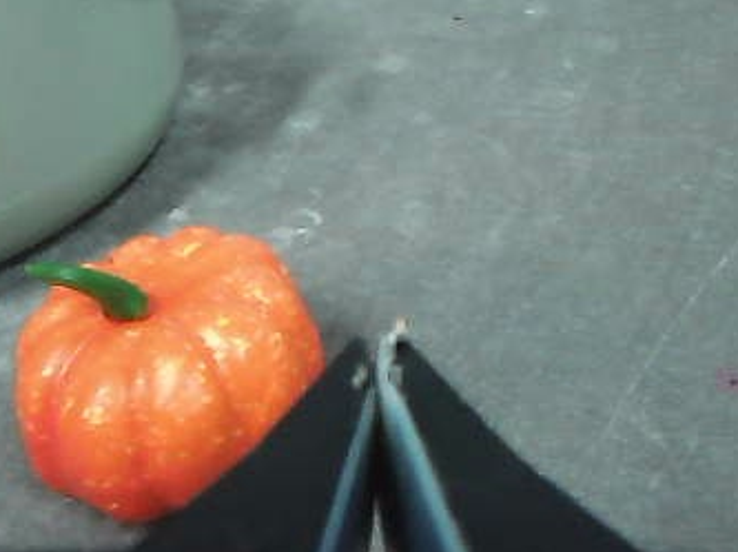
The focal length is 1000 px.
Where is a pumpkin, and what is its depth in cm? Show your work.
Location: (167, 364)
Endpoints: (31, 467), (283, 264)
Size in pixels = sqrt((283 - 31)**2 + (467 - 264)**2) = 324 px
Physical size ~ 8.3 cm
Distance from the camera = focal length * physical size / size in pixels = 1000 * 8.3 / 324 = 25.6 cm
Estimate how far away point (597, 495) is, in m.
0.262
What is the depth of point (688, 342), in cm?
30.5
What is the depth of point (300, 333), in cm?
26.5
